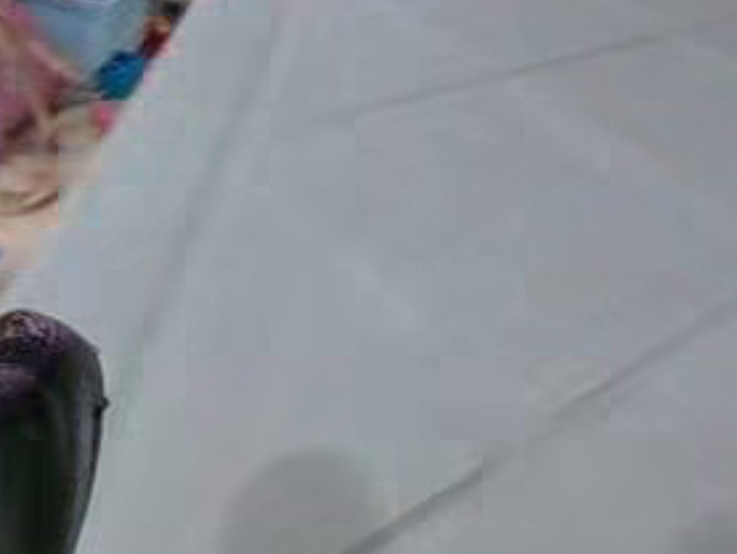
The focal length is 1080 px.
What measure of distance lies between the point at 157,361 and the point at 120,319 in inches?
0.53

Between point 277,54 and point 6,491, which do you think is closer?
point 6,491

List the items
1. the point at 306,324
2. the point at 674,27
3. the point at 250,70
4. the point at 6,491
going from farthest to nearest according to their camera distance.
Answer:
the point at 674,27 → the point at 250,70 → the point at 306,324 → the point at 6,491

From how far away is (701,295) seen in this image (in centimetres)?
25.4

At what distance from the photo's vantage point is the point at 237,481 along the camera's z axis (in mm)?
168

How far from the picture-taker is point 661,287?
25.3 cm

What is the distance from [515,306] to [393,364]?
0.133 ft

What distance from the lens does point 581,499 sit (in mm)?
182

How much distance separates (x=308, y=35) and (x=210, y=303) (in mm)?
169

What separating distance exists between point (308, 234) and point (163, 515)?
9.3cm

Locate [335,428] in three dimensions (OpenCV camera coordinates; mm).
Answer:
(-6, 26, 184)

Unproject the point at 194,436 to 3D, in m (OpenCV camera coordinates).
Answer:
(-0.028, 0.026, 0.175)

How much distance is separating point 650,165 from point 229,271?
0.15m

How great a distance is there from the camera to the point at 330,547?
161 millimetres

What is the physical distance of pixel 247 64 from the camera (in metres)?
0.32

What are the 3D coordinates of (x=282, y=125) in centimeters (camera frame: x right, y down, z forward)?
(-2.3, -4.0, 28.5)

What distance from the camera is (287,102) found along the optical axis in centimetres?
30.1

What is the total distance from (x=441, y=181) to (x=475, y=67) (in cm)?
9.6

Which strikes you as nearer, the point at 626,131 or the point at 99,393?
the point at 99,393

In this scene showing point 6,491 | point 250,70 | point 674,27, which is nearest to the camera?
point 6,491

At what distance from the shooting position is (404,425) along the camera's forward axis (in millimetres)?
188

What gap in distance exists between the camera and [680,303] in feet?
0.82
